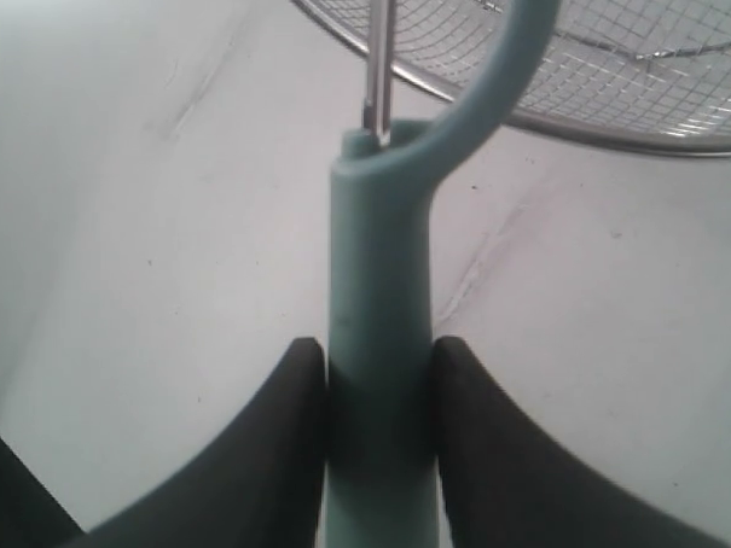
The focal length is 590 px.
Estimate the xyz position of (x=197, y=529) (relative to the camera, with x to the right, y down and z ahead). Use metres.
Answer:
(-0.018, 0.028, 0.068)

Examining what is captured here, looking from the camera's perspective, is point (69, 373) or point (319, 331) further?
point (69, 373)

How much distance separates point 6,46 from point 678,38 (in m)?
0.36

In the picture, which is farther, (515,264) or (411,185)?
(515,264)

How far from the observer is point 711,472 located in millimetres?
229

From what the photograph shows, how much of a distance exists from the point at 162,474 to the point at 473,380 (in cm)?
25.0

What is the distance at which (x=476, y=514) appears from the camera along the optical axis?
66mm

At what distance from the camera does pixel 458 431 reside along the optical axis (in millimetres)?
86

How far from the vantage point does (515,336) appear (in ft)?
0.84

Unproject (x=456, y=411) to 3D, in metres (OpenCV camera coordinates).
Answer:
(0.014, 0.021, 0.091)

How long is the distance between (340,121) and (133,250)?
0.426 feet

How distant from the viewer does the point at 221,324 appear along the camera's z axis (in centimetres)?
29.0

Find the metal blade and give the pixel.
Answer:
(376, 52)

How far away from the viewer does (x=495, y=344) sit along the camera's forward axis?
25.9 centimetres

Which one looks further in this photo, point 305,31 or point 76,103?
point 76,103

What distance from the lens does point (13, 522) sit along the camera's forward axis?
34.7cm

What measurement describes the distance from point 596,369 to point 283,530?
0.612 ft

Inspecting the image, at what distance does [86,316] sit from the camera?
0.32 m

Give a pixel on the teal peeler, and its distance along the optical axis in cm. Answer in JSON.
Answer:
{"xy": [376, 283], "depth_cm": 10.5}

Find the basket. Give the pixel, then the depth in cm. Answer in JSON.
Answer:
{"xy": [589, 128], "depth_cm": 18.0}
